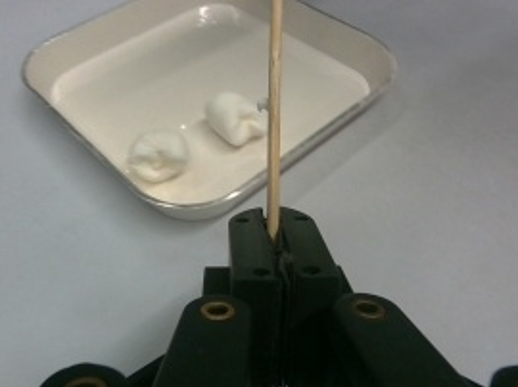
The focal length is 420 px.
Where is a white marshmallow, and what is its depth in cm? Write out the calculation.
Location: (235, 119)
Opposite edges: (216, 95), (252, 137)
Apparent size = √((252 - 216)² + (137 - 95)²) = 55 px
Physical size ≈ 2.6 cm
Depth = focal length · physical size / apparent size = 420 · 2.6 / 55 = 19.9 cm
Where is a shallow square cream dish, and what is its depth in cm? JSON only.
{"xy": [127, 73], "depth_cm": 23.5}
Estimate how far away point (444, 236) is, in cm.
17.0
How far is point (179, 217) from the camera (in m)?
0.172
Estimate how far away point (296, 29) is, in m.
0.245
